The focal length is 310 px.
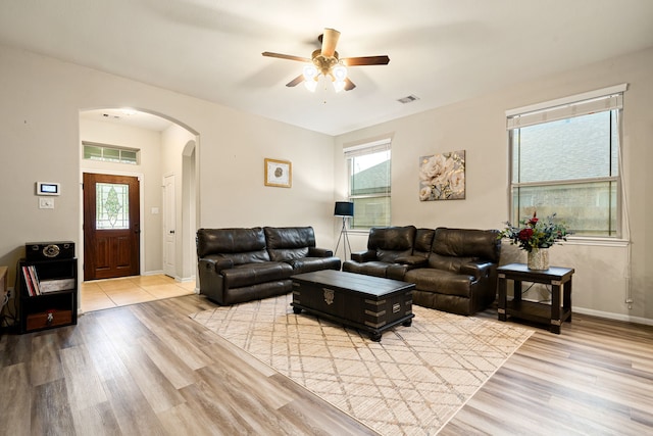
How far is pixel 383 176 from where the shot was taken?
5859mm

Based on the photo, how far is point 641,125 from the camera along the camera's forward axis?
3.30 meters

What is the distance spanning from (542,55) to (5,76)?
5.65 meters

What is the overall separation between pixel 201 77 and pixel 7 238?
2.73 m

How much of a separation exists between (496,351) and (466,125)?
10.7 ft

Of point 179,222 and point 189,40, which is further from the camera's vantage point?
point 179,222

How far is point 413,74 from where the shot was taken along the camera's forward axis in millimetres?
3793

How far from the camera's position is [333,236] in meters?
6.65

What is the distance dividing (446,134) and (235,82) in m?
3.21

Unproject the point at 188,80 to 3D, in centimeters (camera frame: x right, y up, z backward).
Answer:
(-178, 177, -399)

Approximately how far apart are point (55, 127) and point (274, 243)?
3.14 meters

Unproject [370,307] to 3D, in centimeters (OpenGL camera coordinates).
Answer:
(41, -84, -290)

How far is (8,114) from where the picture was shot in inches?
128

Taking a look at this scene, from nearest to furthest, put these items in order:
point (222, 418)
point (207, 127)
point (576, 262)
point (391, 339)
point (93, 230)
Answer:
point (222, 418)
point (391, 339)
point (576, 262)
point (207, 127)
point (93, 230)

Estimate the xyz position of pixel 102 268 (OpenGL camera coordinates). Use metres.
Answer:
(-4.18, -0.93, -5.80)

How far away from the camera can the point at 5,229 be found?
3230mm

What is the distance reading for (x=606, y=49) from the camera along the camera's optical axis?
3.24 metres

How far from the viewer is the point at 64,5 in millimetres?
2586

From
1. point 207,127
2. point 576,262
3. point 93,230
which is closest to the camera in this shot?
point 576,262

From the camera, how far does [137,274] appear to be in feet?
20.5

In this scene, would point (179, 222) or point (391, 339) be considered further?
point (179, 222)

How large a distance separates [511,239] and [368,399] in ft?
9.14

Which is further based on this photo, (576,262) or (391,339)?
(576,262)
